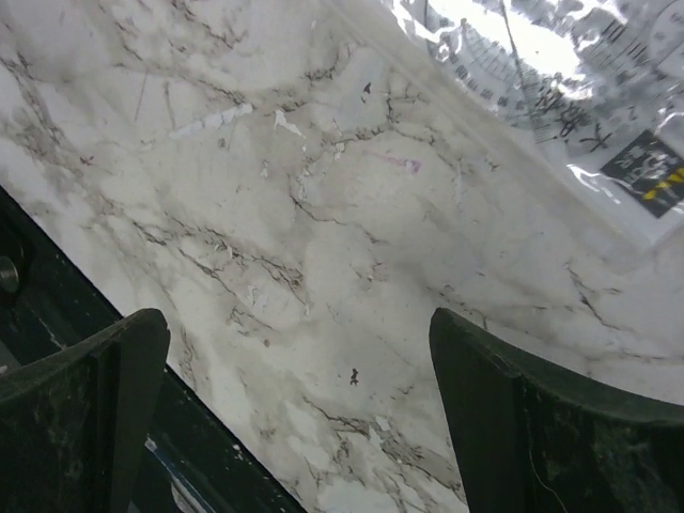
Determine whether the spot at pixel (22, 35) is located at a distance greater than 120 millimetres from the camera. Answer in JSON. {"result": true}
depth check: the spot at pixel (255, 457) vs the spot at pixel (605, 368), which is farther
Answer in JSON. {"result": "spot at pixel (255, 457)"}
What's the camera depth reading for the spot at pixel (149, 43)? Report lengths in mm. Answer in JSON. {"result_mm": 249}
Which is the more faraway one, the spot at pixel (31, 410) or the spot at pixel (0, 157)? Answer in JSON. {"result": "spot at pixel (0, 157)"}
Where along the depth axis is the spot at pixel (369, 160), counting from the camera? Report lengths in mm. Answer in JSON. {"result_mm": 206}
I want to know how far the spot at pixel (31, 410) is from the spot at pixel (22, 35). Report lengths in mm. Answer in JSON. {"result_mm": 327}
